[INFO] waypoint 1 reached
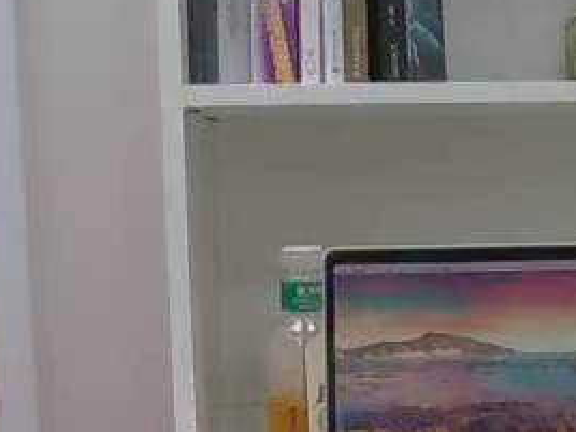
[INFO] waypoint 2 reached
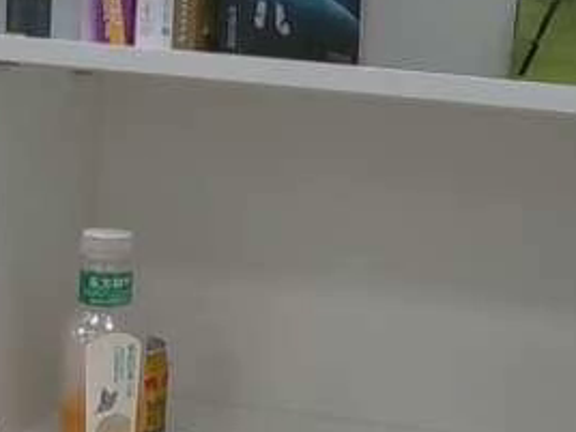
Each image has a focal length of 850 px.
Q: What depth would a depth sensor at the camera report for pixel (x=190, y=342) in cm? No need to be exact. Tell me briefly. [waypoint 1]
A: Its depth is about 71 cm.
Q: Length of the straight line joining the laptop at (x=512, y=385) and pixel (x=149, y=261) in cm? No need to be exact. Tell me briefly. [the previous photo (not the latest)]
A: Best guess: 45 cm.
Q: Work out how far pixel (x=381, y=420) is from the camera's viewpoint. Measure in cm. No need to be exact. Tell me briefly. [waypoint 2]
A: 83 cm or so.
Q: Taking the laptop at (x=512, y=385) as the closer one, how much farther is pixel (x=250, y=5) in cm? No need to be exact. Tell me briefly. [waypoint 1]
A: 12 cm.
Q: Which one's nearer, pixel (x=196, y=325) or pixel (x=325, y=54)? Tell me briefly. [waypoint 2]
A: It's pixel (x=325, y=54).
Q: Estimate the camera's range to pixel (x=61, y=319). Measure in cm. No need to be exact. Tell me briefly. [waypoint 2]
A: Its depth is about 76 cm.
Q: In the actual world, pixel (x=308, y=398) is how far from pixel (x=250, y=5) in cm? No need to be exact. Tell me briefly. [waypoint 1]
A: I get 35 cm.
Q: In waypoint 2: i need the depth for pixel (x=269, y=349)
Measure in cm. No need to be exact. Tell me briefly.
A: 84 cm, roughly.
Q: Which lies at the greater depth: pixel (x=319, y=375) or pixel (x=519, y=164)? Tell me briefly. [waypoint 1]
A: I think pixel (x=519, y=164).
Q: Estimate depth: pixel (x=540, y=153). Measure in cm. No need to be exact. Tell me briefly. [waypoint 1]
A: It's roughly 92 cm from the lens.
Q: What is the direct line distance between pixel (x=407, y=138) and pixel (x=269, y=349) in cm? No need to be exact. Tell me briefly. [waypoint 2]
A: 25 cm or so.
